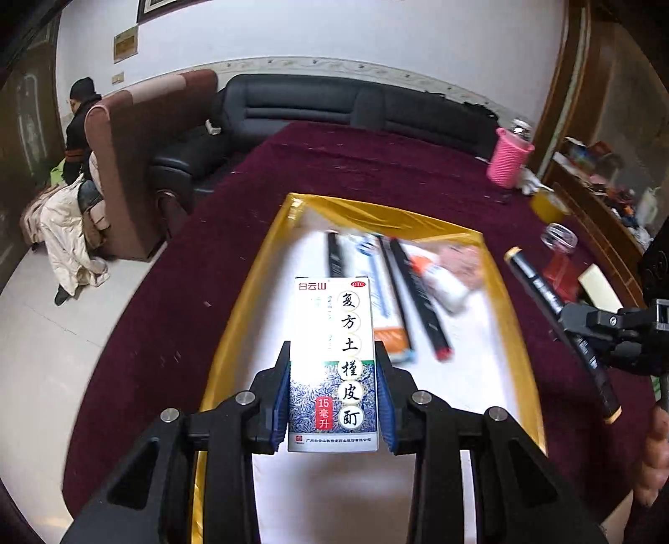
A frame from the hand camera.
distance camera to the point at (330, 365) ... 9.0 cm.
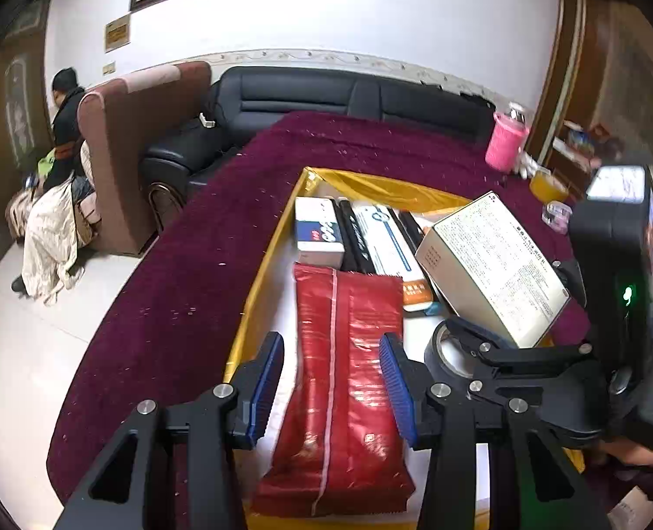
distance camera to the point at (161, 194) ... 110.2 cm.
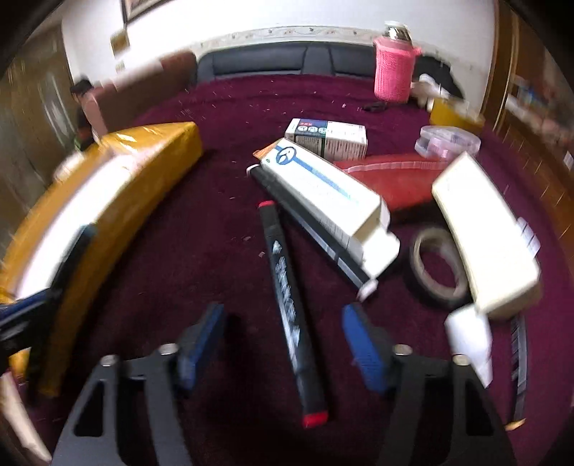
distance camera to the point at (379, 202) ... 12.2 cm.
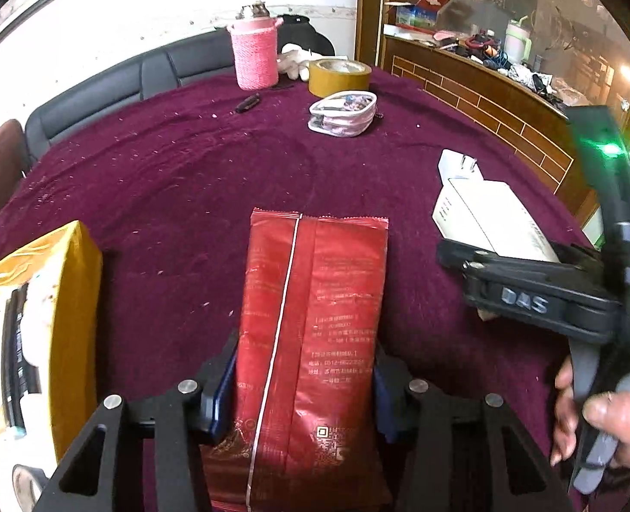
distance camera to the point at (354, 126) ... 27.8 cm.
